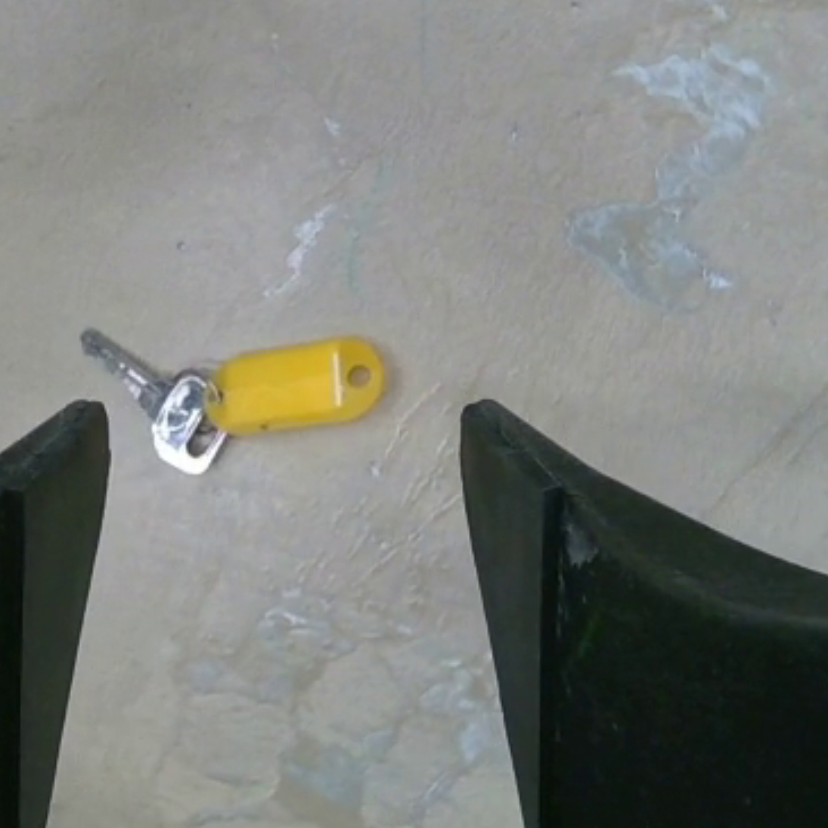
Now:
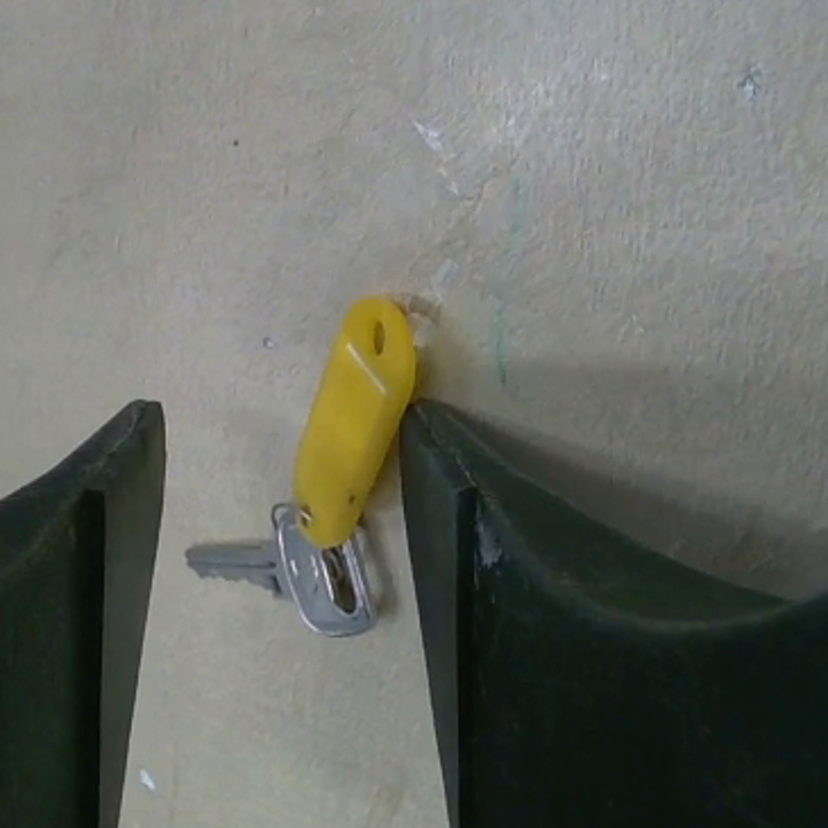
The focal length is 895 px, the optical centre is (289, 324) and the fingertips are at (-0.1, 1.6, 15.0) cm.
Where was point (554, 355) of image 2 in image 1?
[385, 268]
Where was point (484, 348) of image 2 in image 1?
[341, 260]
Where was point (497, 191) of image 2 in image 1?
[368, 167]
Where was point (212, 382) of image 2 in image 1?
[124, 271]
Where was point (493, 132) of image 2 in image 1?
[372, 132]
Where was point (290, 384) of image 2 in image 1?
[192, 277]
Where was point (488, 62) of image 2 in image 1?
[377, 91]
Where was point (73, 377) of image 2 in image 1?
out of view
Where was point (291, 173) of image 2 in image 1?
[228, 133]
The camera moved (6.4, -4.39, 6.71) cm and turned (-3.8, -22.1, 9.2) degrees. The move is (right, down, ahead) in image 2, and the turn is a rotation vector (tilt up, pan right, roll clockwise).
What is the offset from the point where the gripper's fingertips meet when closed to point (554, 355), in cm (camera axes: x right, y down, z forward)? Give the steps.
In image 1: (385, 268)
Lens distortion: small
With the camera's turn undone = (385, 268) rotated by (3.8, 22.1, -9.2) degrees = (752, 150)
Shift in y = 150 - 355 = -205 px
Pixels from centre = 150 - 324 = -174 px
Depth = (focal length · move down - pixels from centre · move ahead) / shift = (895 · (-4.39) - (-174) · 6.71) / (-205) = (-3929.05 - (-1167.54)) / (-205) = -2761.51 / (-205) = 13.5 cm
Right of the camera = (x - centre x) · depth / focal length = (554 - 289) · 13.5 / 895 = 4.0 cm
Down from the camera = (y - centre y) · depth / focal length = (355 - 324) · 13.5 / 895 = 0.5 cm
From the fingertips = (right, down, depth) - fingertips = (4.0, 0.5, 13.5) - (-0.1, 1.6, 15.0) = (4.1, -1.1, -1.5) cm
Would closing now pinch that exact spot? no
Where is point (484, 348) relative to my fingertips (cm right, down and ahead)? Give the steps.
In image 1: (341, 260)
Lens distortion: small
With the camera's turn undone = (341, 260) rotated by (3.8, 22.1, -9.2) degrees = (697, 151)
Shift in x = 697 - 484 = 213 px
Pixels from centre = 697 - 289 = 408 px
Depth = (focal length · move right - pixels from centre · move ahead) / shift = (895 · 6.4 - 408 · 6.71) / 213 = (5728 - 2737.68) / 213 = 2990.32 / 213 = 14.0 cm
Right of the camera = (x - centre x) · depth / focal length = (484 - 289) · 14.0 / 895 = 3.1 cm
Down from the camera = (y - centre y) · depth / focal length = (348 - 324) · 14.0 / 895 = 0.4 cm
From the fingertips = (right, down, depth) - fingertips = (3.1, 0.4, 14.0) - (-0.1, 1.6, 15.0) = (3.2, -1.2, -1.0) cm
Would closing now pinch that exact spot? maybe
